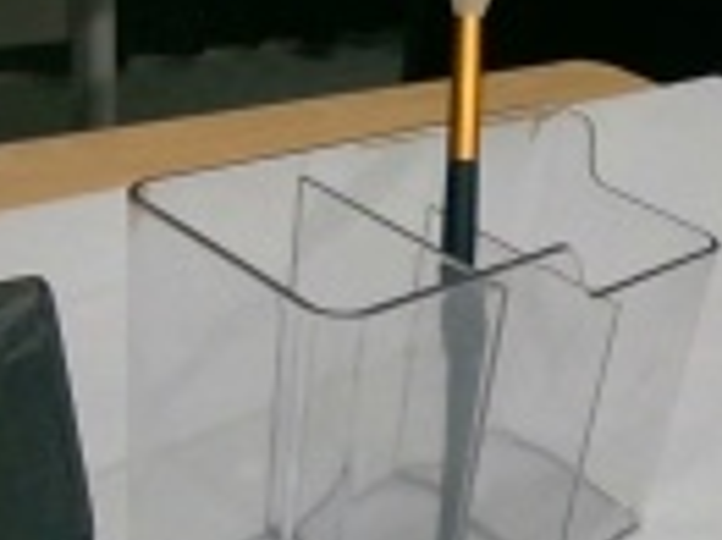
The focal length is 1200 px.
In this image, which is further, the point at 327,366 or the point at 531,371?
the point at 531,371

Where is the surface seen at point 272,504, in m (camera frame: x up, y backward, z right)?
(-0.044, -0.227, -0.016)

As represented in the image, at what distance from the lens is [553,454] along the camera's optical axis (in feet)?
0.87

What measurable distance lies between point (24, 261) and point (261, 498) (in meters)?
0.22

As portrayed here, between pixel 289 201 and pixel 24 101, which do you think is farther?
pixel 24 101

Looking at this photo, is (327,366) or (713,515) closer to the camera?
(327,366)

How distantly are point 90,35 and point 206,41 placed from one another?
816 mm

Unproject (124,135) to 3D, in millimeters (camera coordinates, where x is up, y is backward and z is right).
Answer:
(60, -582, -104)

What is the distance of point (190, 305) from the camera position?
227mm

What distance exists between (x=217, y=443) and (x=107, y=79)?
5.892 feet

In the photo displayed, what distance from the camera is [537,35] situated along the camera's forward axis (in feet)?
4.99

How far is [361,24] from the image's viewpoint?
2969mm

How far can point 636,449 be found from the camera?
29.4 cm

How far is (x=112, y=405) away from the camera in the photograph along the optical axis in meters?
0.35

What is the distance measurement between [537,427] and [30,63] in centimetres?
234.5

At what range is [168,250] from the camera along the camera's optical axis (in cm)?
22.7

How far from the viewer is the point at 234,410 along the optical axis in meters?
0.23
